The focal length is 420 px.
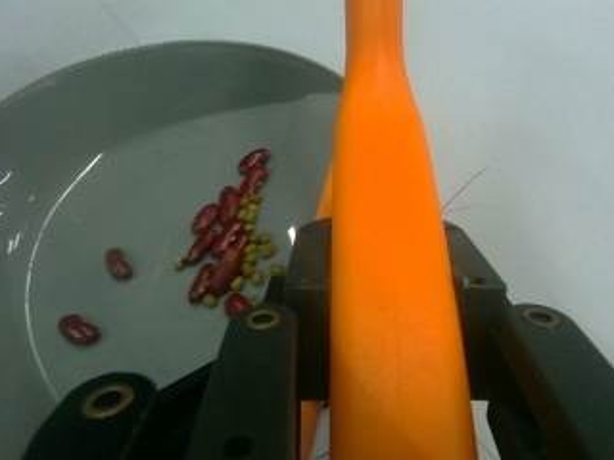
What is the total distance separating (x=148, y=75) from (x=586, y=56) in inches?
8.20

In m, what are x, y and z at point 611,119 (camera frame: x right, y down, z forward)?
(0.133, -0.048, 0.172)

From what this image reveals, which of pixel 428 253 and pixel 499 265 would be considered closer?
pixel 428 253

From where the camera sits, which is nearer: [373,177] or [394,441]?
[394,441]

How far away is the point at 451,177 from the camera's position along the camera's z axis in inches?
6.60

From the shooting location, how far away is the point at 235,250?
6.29 inches

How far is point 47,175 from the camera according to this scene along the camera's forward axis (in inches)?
7.52

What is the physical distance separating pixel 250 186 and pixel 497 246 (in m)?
0.10

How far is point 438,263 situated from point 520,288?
0.263 ft

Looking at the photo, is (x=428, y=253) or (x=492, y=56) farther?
(x=492, y=56)

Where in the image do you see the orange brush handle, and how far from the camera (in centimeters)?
[388,238], 8.0 centimeters

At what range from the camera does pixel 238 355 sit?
0.06m

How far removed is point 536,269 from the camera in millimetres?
142

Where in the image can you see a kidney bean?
[231, 252]

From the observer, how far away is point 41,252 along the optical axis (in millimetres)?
178

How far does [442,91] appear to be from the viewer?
19.4 centimetres

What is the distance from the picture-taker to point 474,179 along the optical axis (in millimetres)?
166

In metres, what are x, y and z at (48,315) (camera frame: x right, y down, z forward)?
(-0.096, 0.032, 0.162)

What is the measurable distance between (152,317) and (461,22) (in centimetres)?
21.1
